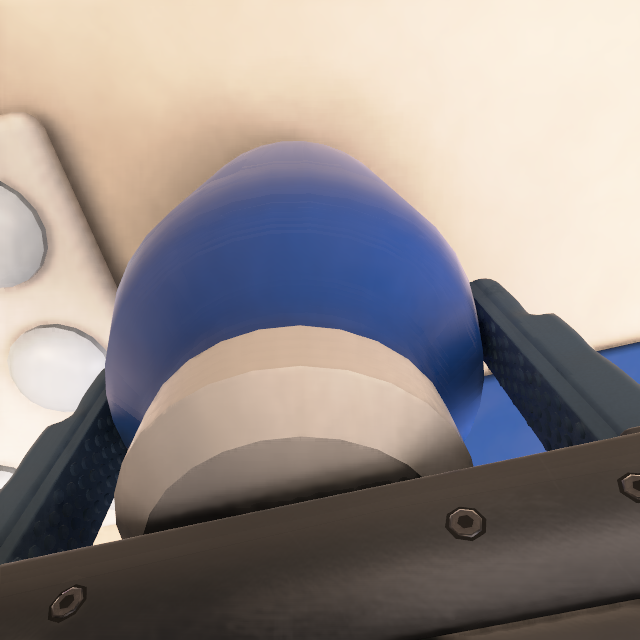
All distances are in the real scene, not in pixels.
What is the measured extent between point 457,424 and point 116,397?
8.5 centimetres

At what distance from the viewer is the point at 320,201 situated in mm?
104

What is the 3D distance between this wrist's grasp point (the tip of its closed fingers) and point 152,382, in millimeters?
58

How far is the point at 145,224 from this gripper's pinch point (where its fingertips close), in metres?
0.130

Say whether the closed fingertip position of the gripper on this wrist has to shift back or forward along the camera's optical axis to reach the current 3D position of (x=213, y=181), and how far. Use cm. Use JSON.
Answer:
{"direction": "back", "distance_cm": 2.1}

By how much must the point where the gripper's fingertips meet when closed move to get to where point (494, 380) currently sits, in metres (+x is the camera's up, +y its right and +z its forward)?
(-0.027, 0.110, 0.126)

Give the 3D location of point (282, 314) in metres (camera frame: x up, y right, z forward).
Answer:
(0.001, -0.007, 0.091)

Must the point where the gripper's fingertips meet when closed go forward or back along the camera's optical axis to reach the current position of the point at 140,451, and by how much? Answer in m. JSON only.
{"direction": "back", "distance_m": 0.077}

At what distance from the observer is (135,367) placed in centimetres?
10.6

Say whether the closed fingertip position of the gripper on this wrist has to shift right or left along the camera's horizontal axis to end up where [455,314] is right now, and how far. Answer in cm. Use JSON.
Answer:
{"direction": "right", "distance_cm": 3.8}

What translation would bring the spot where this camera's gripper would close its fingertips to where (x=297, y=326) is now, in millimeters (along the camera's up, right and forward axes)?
(8, 2, -68)

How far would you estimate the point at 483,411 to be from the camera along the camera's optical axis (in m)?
0.287

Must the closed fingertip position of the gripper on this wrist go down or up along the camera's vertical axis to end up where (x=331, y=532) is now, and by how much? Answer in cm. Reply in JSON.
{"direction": "down", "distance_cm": 1.8}

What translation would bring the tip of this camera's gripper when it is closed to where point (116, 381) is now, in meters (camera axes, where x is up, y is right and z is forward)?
(-0.005, -0.042, -0.040)

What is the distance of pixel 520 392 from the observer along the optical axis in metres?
0.111

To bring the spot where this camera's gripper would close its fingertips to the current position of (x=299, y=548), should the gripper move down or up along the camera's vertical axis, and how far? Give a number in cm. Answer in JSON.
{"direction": "down", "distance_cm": 1.9}

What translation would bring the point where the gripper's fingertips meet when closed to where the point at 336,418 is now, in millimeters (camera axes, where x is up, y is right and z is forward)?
(-5, 9, -83)

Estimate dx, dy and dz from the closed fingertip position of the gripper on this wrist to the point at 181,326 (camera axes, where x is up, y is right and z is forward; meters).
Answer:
(0.008, -0.023, -0.053)

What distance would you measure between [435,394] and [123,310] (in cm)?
7.1

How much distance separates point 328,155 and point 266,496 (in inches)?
4.78
